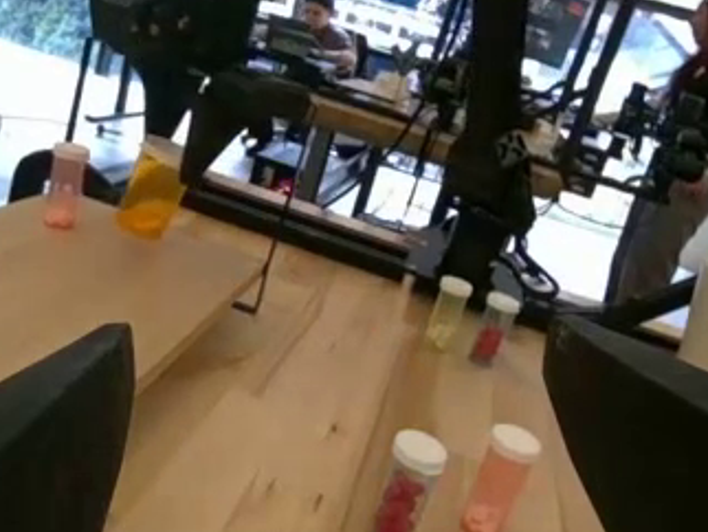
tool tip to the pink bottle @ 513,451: 31 centimeters
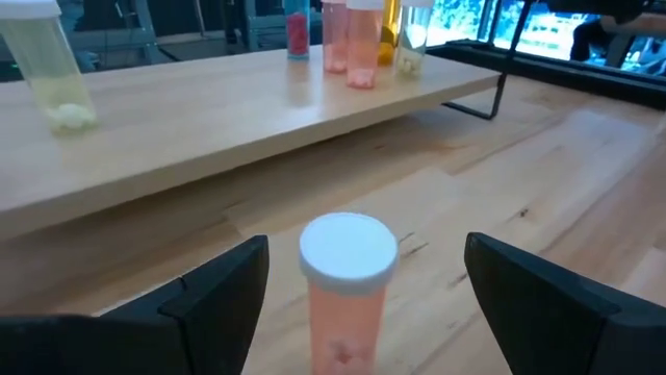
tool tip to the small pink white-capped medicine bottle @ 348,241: 2 centimeters
